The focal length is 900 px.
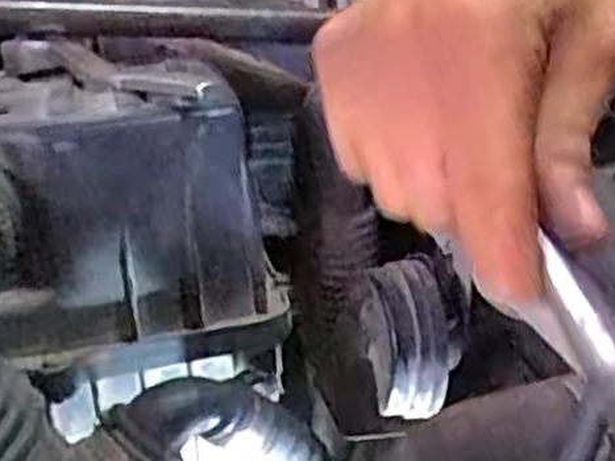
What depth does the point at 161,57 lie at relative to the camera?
0.625 metres

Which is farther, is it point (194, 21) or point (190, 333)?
point (194, 21)

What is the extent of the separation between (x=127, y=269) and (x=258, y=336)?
0.267 ft

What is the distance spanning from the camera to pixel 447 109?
0.236m

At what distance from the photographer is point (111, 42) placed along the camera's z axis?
607 mm

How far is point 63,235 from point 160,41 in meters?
0.200

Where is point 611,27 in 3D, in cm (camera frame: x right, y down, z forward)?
(8.6, -5.7, 24.6)

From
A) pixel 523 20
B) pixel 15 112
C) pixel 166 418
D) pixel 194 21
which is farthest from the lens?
pixel 194 21

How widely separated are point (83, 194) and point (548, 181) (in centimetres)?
29.1

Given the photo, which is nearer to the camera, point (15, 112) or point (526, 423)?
point (526, 423)

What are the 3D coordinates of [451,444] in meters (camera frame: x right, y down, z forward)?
(0.062, 0.091, 0.388)

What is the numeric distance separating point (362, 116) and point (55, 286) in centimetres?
27.7

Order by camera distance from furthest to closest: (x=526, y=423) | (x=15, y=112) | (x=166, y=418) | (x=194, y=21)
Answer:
(x=194, y=21) → (x=15, y=112) → (x=166, y=418) → (x=526, y=423)

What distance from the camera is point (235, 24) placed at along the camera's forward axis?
0.649m

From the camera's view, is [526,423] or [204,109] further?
[204,109]

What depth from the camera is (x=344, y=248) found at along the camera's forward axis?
0.569 metres

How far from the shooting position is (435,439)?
0.389 metres

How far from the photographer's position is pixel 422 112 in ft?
0.789

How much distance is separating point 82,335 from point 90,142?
0.345ft

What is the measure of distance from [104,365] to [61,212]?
8.6 cm

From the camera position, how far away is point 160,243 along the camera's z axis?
49.0 centimetres

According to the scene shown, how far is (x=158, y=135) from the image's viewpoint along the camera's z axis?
468 millimetres

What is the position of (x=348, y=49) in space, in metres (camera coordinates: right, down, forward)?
(0.012, -0.053, 0.261)
